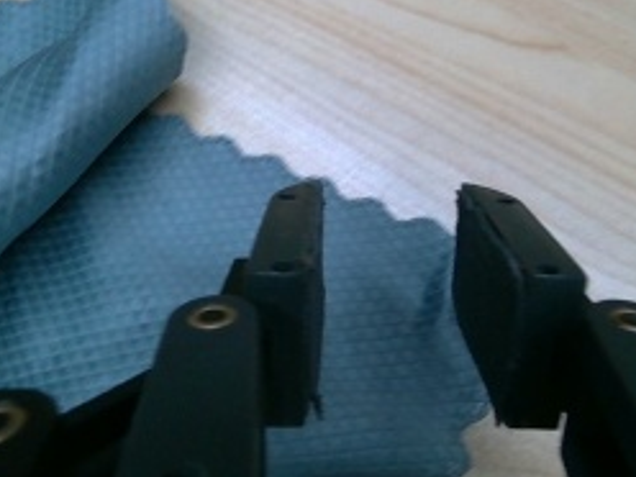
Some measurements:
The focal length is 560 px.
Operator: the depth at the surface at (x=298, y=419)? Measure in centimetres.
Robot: Somewhere near 7.7 cm.
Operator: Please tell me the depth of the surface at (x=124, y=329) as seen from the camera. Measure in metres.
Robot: Depth: 0.103 m.
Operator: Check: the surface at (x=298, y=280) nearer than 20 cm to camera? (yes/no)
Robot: yes
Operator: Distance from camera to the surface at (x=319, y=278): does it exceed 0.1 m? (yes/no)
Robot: no
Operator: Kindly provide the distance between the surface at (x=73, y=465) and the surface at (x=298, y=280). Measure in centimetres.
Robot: Around 3.2 cm.
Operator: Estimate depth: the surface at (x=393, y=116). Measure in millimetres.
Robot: Looks like 145 mm.
